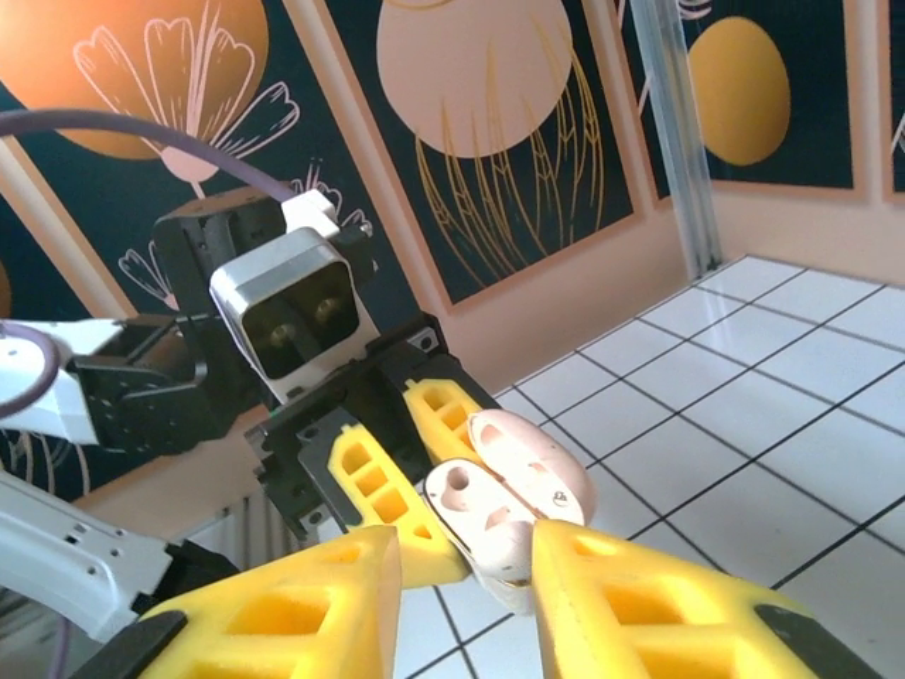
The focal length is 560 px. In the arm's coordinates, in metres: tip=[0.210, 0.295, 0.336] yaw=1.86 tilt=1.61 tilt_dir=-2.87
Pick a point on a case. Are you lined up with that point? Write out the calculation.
Case: pixel (488, 521)
Where the gripper would land if lowered vertically: below the picture
Error right in the picture ≈ -0.009 m
Error up in the picture ≈ 0.063 m
Picture right, in the arm's axes = (cos(yaw), sin(yaw)) = (cos(1.86), sin(1.86)) = (-0.285, 0.958)
Picture up, in the arm's axes = (-sin(yaw), cos(yaw)) = (-0.958, -0.285)
Move = error right × picture right + error up × picture up = -0.009 × (-0.285, 0.958) + 0.063 × (-0.958, -0.285) = (-0.058, -0.027) m
Target = tip + move = (0.210, 0.295) + (-0.058, -0.027) = (0.152, 0.268) m
Distance to move = √((-0.058)² + (-0.027)²) = 0.064 m
Lined up (within 0.02 m)? 0.064 ≥ 0.02, so no
